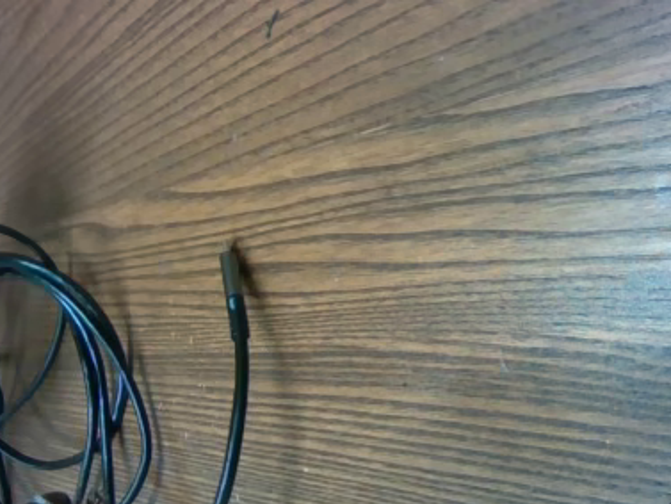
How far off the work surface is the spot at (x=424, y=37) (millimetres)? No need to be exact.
Its height is 0 mm.

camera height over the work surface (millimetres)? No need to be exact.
It's 159 mm up.

